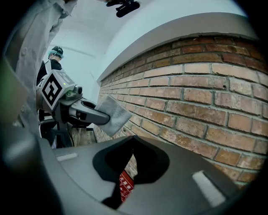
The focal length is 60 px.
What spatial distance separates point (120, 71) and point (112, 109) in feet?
2.228

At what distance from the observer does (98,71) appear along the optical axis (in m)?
1.510

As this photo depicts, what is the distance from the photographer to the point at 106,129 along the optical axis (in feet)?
0.557

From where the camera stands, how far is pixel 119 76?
26.63 inches

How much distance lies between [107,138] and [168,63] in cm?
92.2

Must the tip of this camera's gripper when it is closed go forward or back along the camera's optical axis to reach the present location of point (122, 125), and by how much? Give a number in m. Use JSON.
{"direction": "forward", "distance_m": 0.064}

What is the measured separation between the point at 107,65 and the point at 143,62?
0.498 m

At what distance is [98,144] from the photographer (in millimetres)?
66

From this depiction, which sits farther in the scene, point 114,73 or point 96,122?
point 114,73

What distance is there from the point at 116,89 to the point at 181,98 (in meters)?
0.627

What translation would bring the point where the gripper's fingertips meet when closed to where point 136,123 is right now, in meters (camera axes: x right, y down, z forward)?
(0.023, 0.055, 0.273)

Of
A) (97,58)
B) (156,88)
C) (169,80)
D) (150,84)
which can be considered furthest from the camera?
(97,58)

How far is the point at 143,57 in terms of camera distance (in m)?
0.416

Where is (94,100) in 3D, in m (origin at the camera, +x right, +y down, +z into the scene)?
(-1.057, -0.157, 1.523)

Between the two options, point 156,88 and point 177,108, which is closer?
point 177,108

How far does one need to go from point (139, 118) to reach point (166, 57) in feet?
1.252

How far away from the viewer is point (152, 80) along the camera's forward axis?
33.5 centimetres

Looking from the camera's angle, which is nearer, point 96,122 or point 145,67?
point 96,122

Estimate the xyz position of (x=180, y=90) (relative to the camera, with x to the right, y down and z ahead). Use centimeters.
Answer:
(18.7, -6.4, 22.3)

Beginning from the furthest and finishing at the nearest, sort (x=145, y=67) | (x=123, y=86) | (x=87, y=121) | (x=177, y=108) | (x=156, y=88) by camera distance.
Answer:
1. (x=123, y=86)
2. (x=145, y=67)
3. (x=156, y=88)
4. (x=177, y=108)
5. (x=87, y=121)

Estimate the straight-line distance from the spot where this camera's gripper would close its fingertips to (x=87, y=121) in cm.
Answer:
11.4

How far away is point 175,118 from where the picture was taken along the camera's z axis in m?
0.228

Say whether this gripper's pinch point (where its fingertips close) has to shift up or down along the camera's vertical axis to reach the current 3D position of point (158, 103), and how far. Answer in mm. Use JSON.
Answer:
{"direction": "up", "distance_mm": 67}

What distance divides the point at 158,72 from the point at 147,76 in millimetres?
80

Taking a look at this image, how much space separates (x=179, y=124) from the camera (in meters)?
0.209

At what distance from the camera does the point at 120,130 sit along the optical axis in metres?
0.503

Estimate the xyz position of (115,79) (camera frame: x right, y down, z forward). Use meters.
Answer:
(-0.242, -0.347, 0.765)
